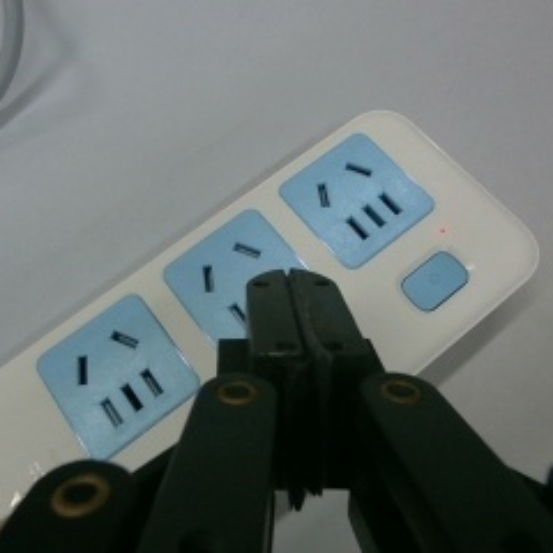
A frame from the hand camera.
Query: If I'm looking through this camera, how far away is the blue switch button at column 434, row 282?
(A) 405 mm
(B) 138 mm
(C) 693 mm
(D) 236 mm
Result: (B)
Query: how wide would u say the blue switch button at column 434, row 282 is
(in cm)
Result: 1.1 cm
